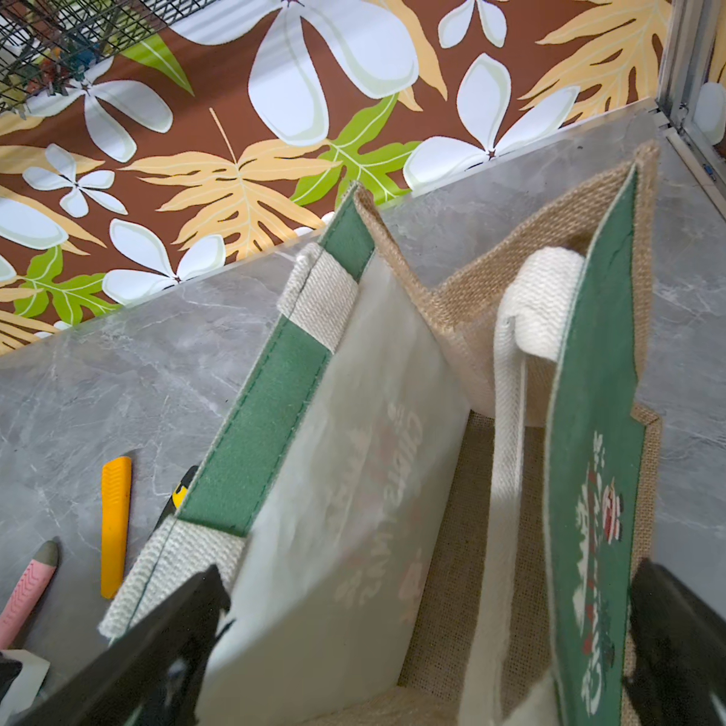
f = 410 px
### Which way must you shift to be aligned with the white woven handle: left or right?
Right.

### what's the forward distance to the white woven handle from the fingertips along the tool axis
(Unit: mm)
67 mm.

